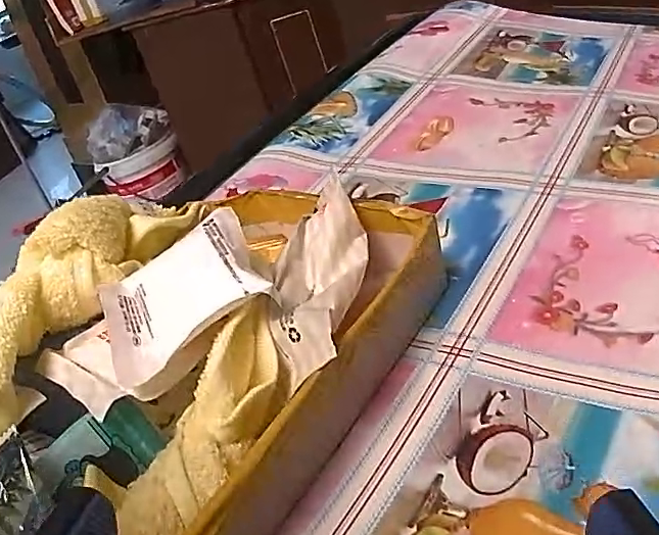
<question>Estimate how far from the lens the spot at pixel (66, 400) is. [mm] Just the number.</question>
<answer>253</answer>
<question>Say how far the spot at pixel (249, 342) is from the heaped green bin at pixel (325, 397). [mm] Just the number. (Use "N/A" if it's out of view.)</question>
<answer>N/A</answer>
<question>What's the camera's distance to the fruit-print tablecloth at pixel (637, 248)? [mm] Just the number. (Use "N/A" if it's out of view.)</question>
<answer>300</answer>
